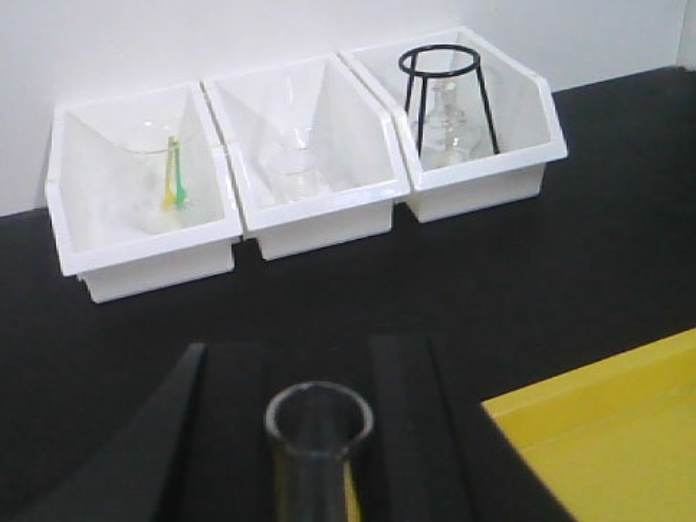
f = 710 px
Compute the depth of the spot at pixel (x=122, y=69) in camera coordinates. Use centimeters. Return JSON.
Answer:
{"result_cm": 73.3}
Which one's nearer, the spot at pixel (x=226, y=338) or the spot at pixel (x=653, y=174)? Return JSON.
Answer:
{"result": "spot at pixel (x=226, y=338)"}
Estimate the camera's range to the spot at pixel (x=562, y=56). Use centimeters. Return JSON.
Answer:
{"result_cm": 89.9}
Estimate the real-world distance between the spot at pixel (x=122, y=69) and the spot at pixel (x=414, y=91). Use centimeters. Return JSON.
Answer:
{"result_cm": 31.0}
Quick one: depth of the spot at pixel (x=36, y=493) (centimeters)? Return JSON.
Answer:
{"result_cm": 48.4}
Estimate depth: the spot at pixel (x=414, y=91). Use centimeters. Return JSON.
Answer:
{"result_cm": 70.8}
